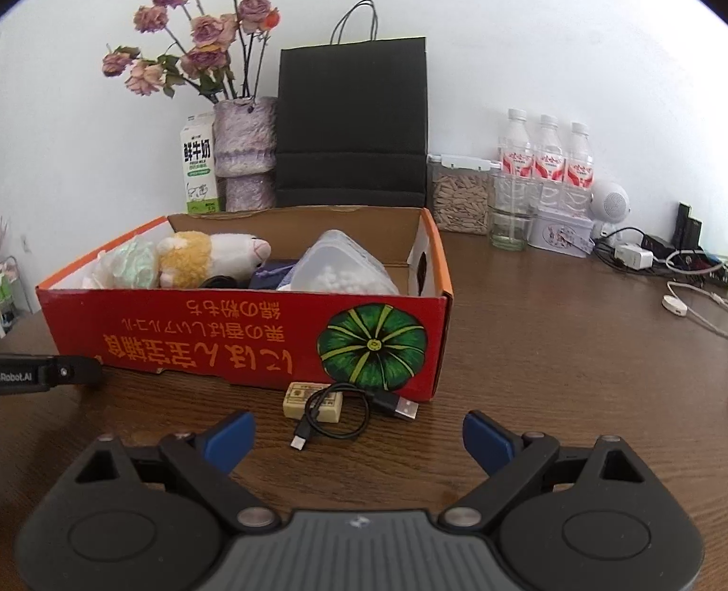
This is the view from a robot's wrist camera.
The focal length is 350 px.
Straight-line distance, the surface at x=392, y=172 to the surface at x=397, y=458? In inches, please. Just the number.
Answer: 18.1
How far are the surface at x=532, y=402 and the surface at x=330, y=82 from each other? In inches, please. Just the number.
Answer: 21.3
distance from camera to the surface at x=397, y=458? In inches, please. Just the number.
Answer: 6.5
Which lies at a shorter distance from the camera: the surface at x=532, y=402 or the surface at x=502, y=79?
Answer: surface at x=532, y=402
